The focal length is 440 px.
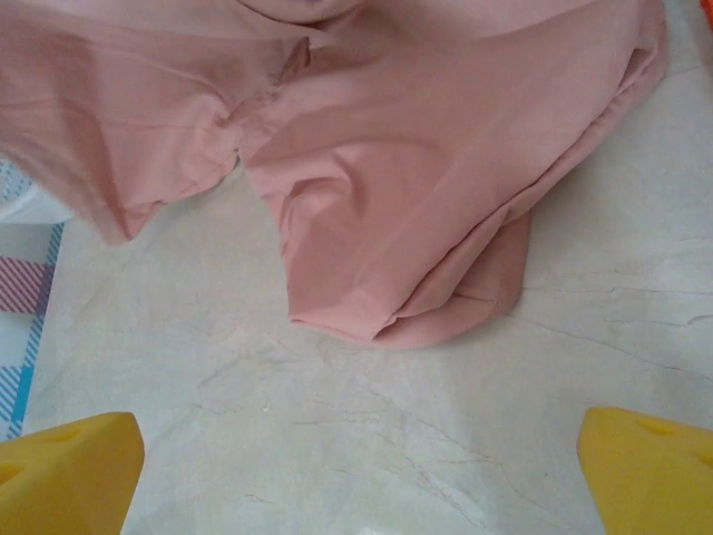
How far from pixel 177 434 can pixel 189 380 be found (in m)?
0.052

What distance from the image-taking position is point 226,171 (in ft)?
1.459

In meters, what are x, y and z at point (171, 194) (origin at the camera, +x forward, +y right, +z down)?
(0.440, -0.182, -0.075)

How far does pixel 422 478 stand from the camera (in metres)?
0.267

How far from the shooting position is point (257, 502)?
0.341 m

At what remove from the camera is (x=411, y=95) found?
0.968 feet

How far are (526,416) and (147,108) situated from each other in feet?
1.224

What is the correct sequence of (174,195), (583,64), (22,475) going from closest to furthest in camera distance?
1. (22,475)
2. (583,64)
3. (174,195)

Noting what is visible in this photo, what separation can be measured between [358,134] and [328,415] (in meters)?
0.204

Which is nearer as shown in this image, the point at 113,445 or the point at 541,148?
the point at 113,445

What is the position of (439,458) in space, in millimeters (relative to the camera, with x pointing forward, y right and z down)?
(263, 53, 114)

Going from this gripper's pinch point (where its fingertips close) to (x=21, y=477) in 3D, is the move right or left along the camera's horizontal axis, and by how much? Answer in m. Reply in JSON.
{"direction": "left", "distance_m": 0.051}

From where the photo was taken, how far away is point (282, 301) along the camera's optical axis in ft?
1.211

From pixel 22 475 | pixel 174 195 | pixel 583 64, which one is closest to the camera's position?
pixel 22 475

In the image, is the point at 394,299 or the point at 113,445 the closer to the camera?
the point at 113,445

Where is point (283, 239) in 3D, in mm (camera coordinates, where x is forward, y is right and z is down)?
(331, -51, -23)

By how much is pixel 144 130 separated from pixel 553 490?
40.8cm

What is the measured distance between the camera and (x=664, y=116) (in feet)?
0.748

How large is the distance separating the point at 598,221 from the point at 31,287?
2.772 ft

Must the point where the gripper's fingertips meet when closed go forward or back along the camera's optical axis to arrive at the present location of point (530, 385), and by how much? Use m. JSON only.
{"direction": "forward", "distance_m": 0.148}

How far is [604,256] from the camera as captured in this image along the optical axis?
232 mm

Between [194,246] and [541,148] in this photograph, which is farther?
[194,246]

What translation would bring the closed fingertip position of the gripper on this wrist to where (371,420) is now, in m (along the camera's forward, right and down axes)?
(0.203, 0.012, 0.068)

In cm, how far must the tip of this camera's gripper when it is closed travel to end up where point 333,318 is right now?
17.4

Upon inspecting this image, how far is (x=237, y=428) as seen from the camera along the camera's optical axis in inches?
14.61

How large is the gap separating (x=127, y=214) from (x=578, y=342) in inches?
16.12

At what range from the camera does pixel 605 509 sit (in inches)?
3.29
